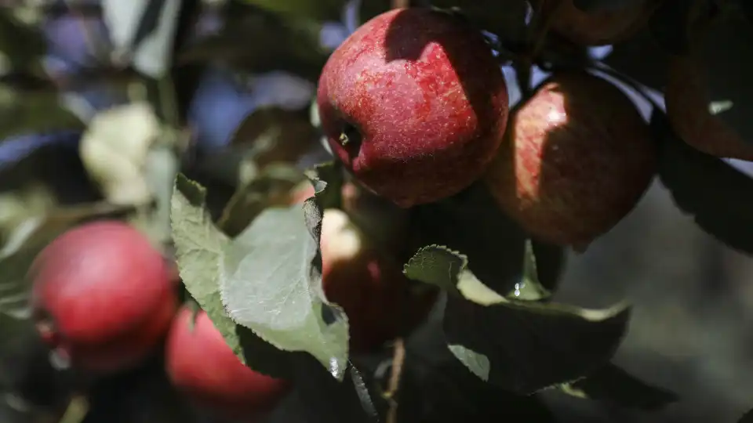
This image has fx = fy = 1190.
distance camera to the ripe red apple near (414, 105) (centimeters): 40
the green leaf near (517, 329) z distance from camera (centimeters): 42
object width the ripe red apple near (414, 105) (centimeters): 7
